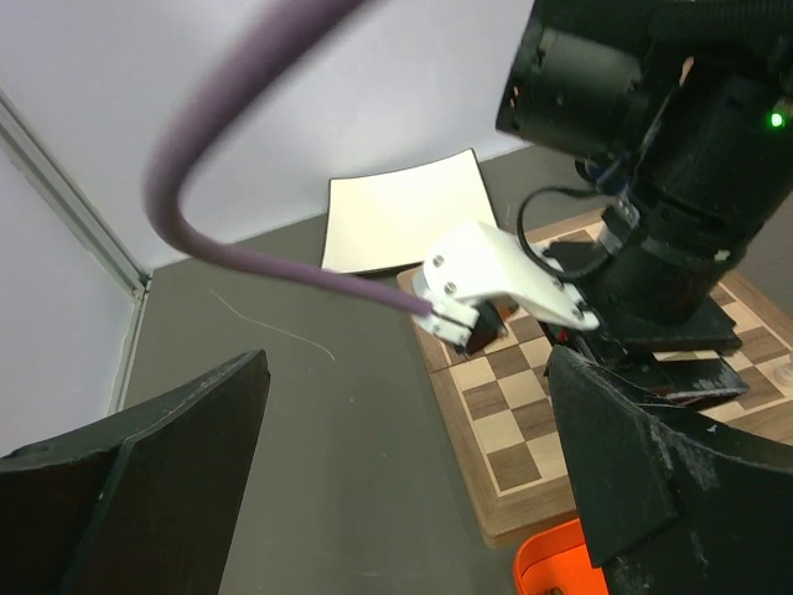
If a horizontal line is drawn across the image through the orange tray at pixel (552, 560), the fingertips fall above it.
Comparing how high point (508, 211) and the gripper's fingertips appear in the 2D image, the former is higher.
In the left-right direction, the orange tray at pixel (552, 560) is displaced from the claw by 98 mm to the right.
